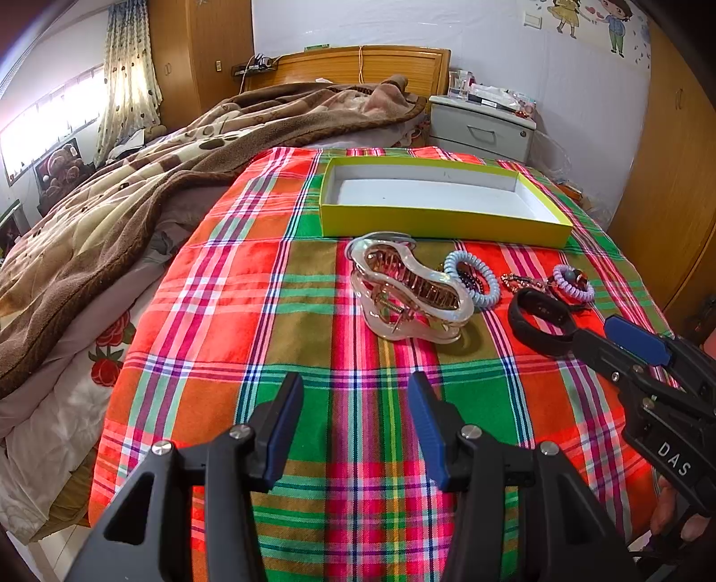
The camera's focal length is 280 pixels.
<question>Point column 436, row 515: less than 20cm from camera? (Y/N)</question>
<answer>Y</answer>
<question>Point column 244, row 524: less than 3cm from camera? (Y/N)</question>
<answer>N</answer>
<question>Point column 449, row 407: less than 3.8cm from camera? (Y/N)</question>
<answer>N</answer>
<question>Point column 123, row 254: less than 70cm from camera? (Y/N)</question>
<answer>Y</answer>
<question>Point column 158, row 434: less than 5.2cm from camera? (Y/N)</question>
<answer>N</answer>
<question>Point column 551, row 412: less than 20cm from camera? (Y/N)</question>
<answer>Y</answer>
